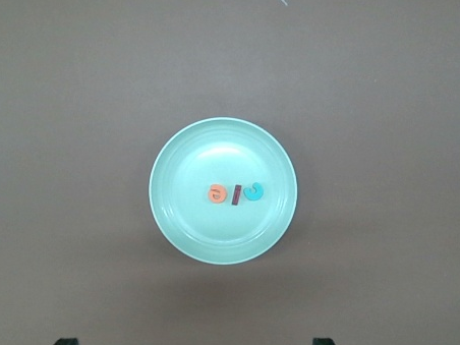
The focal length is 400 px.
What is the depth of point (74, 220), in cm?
55.9
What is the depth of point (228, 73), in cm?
53.2
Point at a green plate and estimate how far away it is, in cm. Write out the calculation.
Position in the image: (224, 152)
Edge pixels: (150, 191), (296, 191)
Size in the image = 296 - 150 = 146 px
Actual size ~ 19.5 cm
Distance from the camera = focal length * actual size / size in the image = 400 * 19.5 / 146 = 53.4 cm
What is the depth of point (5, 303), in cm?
57.5
